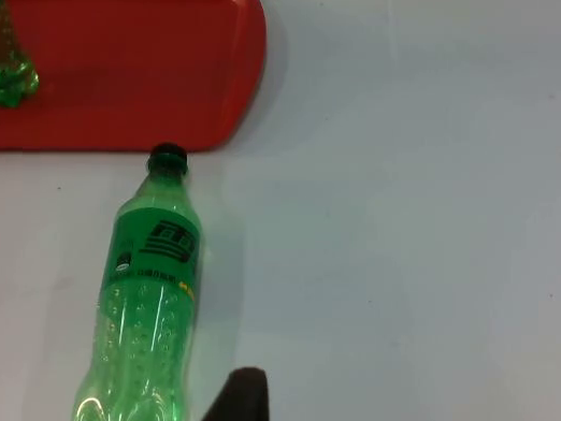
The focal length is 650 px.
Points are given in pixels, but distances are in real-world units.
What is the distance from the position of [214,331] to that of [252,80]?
26.6 centimetres

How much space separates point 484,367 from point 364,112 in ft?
0.880

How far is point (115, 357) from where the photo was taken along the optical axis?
0.389m

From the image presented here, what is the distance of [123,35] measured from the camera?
0.692m

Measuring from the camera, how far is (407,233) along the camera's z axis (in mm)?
505

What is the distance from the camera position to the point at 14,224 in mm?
529

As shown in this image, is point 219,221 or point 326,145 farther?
point 326,145

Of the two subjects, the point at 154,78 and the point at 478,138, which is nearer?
the point at 478,138

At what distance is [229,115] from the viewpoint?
59.3cm

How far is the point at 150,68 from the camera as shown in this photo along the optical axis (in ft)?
2.145

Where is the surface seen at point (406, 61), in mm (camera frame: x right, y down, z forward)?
(124, -147, 650)

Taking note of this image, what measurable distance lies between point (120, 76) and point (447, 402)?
1.415 feet

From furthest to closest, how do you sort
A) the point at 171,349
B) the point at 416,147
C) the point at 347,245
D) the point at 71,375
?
the point at 416,147
the point at 347,245
the point at 71,375
the point at 171,349

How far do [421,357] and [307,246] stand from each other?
0.402 feet

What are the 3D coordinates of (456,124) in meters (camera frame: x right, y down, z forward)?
(0.157, -0.077, 0.586)

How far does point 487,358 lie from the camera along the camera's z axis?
0.431 meters

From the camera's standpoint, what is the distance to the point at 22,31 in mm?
703
